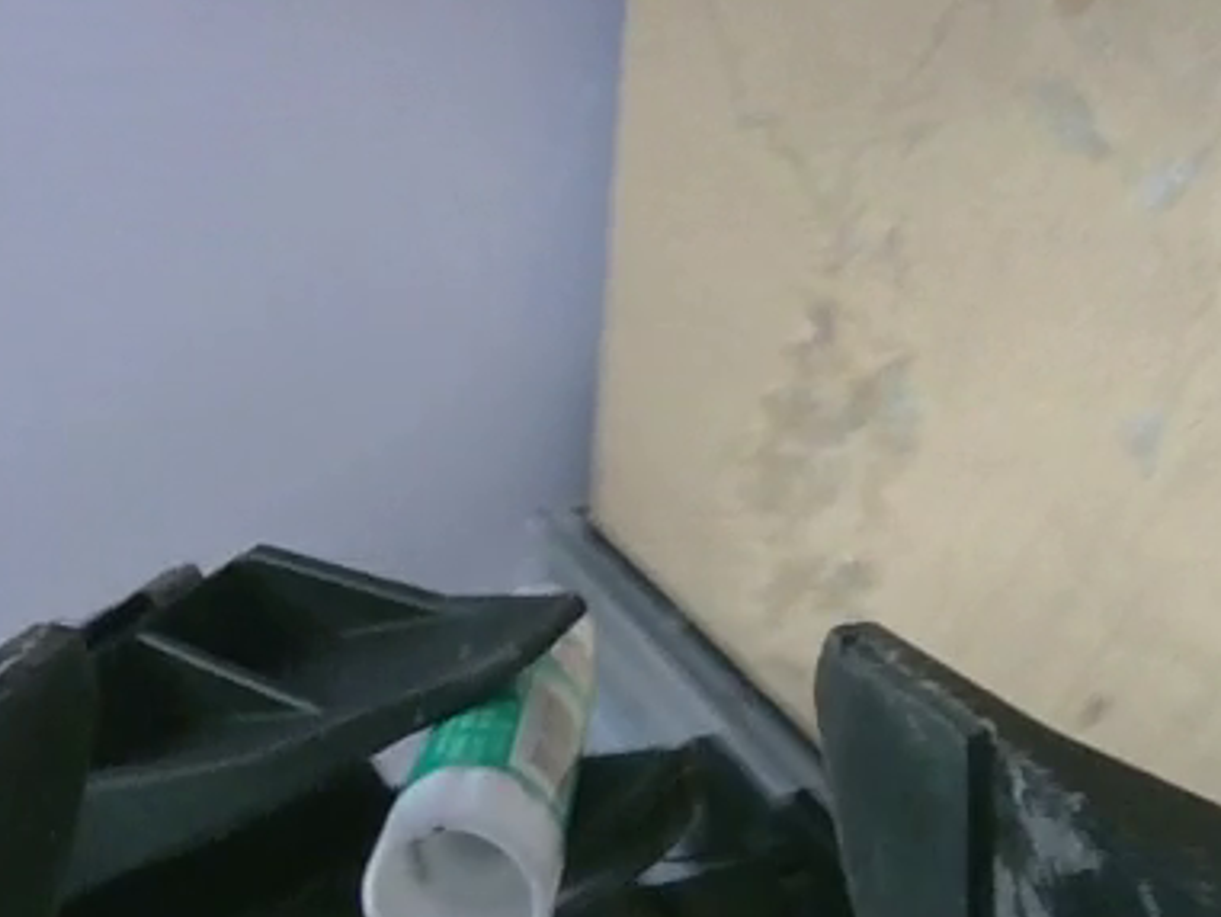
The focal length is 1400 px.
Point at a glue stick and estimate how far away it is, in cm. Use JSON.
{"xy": [459, 883], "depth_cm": 14.1}
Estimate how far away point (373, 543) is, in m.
0.766
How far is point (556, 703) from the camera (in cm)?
16.9
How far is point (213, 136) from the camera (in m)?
0.645
